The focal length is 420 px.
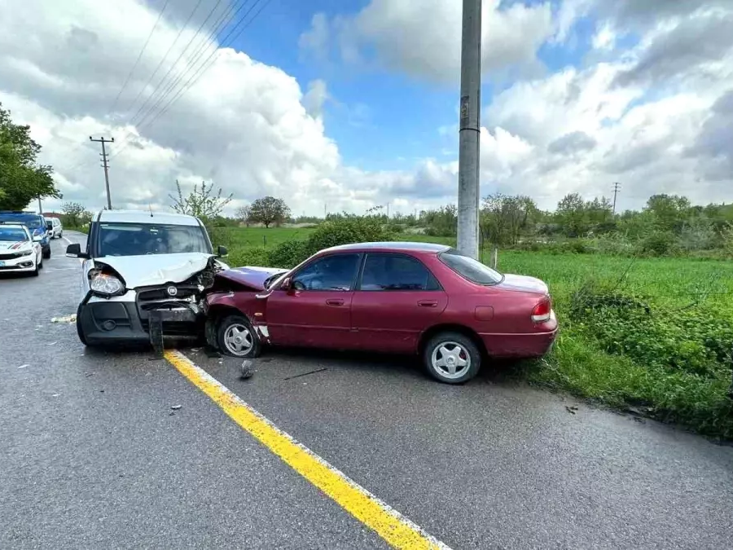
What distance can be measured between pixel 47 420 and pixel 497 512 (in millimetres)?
3537

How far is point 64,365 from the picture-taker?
4.84 metres

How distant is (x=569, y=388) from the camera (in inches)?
161

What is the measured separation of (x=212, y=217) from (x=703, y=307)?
1603 cm

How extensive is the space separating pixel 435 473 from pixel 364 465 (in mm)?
470

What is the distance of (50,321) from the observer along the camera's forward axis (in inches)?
272

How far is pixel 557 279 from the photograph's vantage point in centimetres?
991

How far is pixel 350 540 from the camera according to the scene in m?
2.12

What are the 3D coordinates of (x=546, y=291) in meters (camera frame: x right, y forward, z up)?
(1.84, 4.24, -0.17)

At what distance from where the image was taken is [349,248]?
478 centimetres

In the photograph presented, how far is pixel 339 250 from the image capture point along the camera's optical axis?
4779 mm

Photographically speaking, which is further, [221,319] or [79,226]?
[79,226]

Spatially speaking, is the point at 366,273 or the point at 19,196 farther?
the point at 19,196

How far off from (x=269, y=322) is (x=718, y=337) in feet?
16.1

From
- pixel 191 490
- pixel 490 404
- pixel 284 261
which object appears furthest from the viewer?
pixel 284 261

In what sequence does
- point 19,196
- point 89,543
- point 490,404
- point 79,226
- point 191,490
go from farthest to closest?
point 79,226 → point 19,196 → point 490,404 → point 191,490 → point 89,543

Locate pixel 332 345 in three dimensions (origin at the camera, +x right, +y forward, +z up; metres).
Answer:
(-0.37, 4.67, -0.78)

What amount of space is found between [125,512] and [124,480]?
0.36 meters

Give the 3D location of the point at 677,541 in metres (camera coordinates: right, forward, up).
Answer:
(1.58, 2.09, -1.35)

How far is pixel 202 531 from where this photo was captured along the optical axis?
2184 mm

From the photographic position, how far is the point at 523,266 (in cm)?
1590

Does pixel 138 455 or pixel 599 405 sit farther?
pixel 599 405

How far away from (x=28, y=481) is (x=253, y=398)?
1.66m
